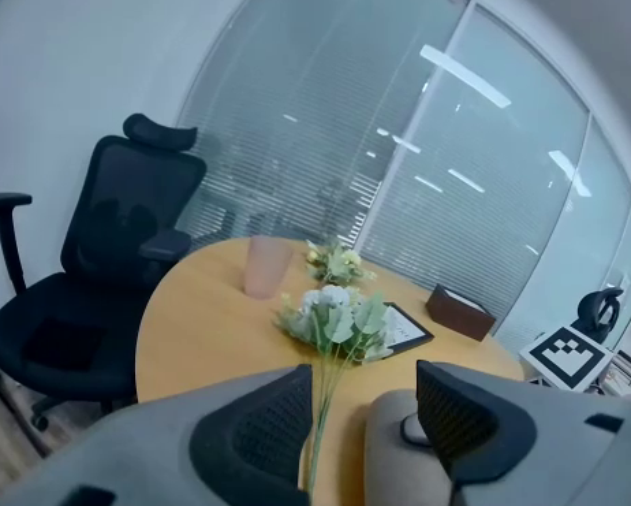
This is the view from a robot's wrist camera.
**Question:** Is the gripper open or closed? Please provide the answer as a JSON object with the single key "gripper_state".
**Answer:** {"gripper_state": "open"}

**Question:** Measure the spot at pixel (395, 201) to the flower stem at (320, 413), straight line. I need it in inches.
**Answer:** Roughly 33.9 inches in a straight line.

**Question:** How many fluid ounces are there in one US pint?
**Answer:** There are 16 US fluid ounces in one US pint.

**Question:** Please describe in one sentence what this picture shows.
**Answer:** The picture shows a tilted view of an office area in which a gripper is positioned at a round wooden table bearing artificial flowers, a pink cup-like container, a dark brown box and a dark-framed item, with a black office chair to the left and glass partitions with blinds behind.

